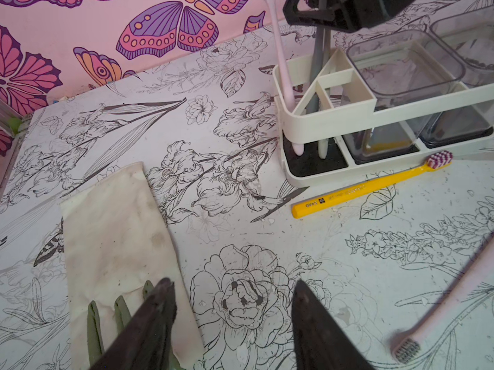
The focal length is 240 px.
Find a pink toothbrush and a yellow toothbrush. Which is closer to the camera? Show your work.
Pink toothbrush: at (287, 89), depth ~ 22.6 cm
Yellow toothbrush: at (439, 159), depth ~ 25.5 cm
Compare the depths: 22.6 < 25.5
Closer: pink toothbrush
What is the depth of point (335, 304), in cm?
21.8
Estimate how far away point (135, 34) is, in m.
0.484
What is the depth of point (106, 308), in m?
0.248
